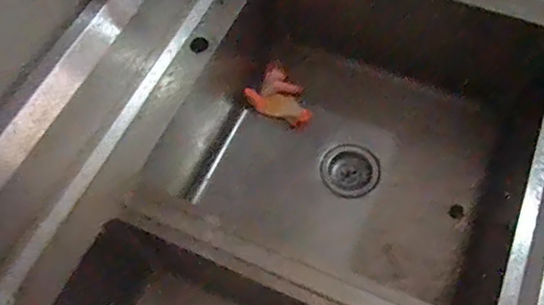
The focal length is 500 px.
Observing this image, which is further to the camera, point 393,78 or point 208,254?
point 393,78

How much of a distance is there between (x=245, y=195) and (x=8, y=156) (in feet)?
1.42

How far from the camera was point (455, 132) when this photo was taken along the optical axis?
876 mm

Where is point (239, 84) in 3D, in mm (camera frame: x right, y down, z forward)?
(-61, -130, 950)

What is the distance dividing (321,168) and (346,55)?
227mm

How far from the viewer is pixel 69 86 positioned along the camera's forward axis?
63.6 centimetres

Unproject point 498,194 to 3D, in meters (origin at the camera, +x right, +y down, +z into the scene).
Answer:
(0.376, 0.069, 0.834)

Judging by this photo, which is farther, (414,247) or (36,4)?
(414,247)

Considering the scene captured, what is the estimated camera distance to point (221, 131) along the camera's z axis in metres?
0.94

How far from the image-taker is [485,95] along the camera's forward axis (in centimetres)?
81.5

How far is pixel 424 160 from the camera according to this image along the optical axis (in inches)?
36.34

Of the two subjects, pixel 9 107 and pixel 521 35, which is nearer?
pixel 9 107

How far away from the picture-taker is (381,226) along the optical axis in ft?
2.91

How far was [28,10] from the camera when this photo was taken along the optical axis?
57.7cm

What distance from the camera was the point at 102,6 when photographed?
0.65 metres

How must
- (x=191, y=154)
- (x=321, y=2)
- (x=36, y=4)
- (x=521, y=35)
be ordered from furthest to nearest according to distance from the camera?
1. (x=321, y=2)
2. (x=191, y=154)
3. (x=521, y=35)
4. (x=36, y=4)

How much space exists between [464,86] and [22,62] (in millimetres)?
664

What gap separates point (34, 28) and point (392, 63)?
1.980ft

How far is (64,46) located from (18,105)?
0.301ft

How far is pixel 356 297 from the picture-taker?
23.08 inches

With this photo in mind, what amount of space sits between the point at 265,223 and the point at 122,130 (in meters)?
0.32

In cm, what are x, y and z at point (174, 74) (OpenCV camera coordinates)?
(-15.0, -12.0, 77.6)

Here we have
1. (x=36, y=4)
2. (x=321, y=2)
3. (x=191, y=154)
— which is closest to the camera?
(x=36, y=4)
